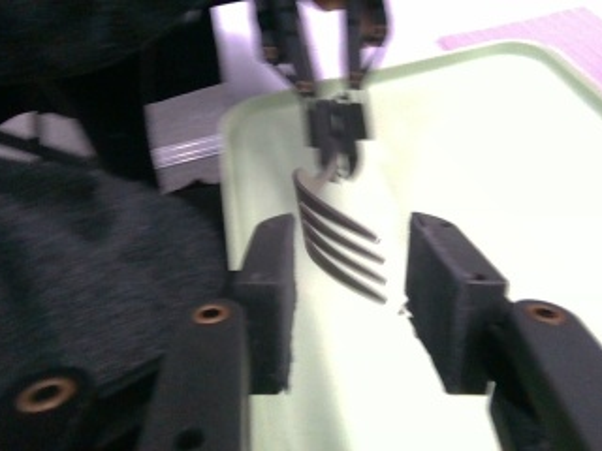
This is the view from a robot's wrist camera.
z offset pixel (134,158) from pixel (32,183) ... 15.3 cm
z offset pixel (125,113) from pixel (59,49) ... 8.5 cm
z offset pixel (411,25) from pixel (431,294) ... 30.3 cm
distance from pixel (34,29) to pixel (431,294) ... 37.5 cm
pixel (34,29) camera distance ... 32.4 cm
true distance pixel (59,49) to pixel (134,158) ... 14.1 cm
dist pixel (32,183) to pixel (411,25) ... 35.5 cm
